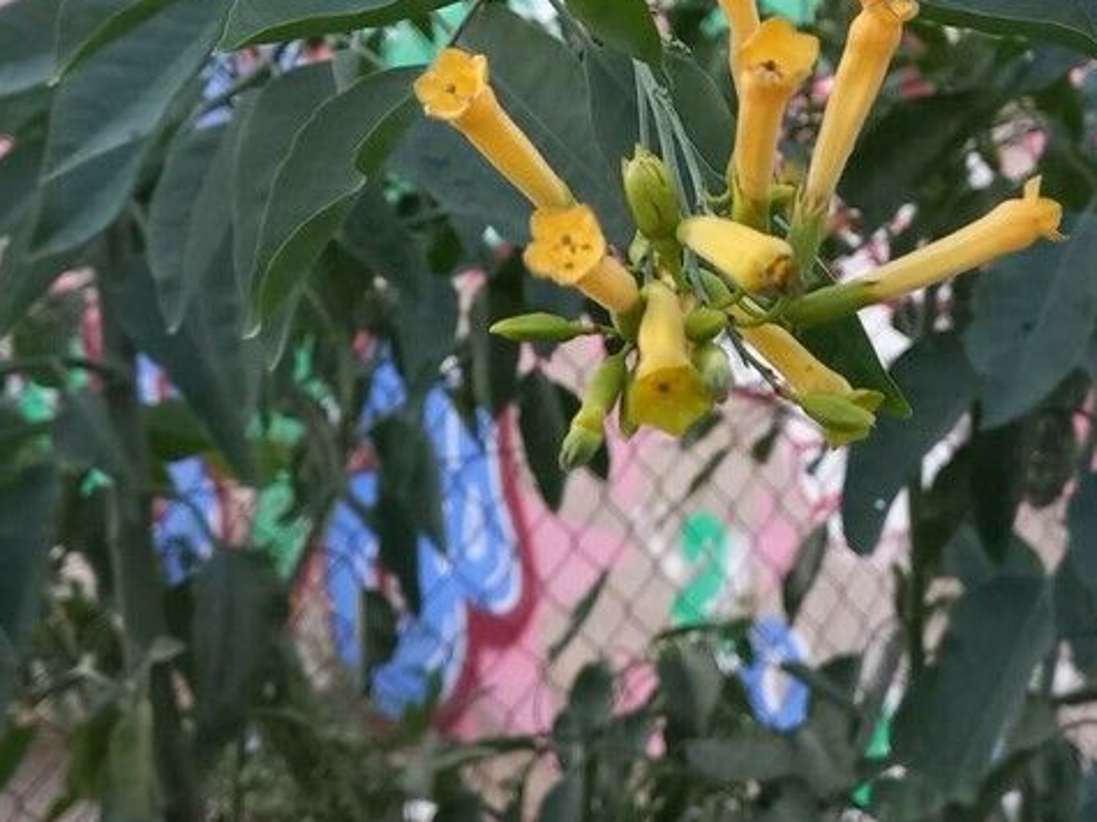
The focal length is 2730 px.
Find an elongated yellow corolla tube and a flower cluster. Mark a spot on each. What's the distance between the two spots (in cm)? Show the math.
Elongated yellow corolla tube: pixel (853, 91), depth ≈ 41.9 cm
Flower cluster: pixel (721, 236), depth ≈ 39.3 cm
Difference in the image plane ≈ 3.2 cm
Depth difference = 41.9 − 39.3 = 2.6 cm
Total distance = √(difference in the image plane² + depth difference²) = √(3.2² + 2.6²) = 4.1 cm
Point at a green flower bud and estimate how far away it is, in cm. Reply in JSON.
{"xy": [592, 412], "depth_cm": 39.8}
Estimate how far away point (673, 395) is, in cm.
37.9
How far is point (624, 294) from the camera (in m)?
0.40
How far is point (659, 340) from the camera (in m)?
0.38
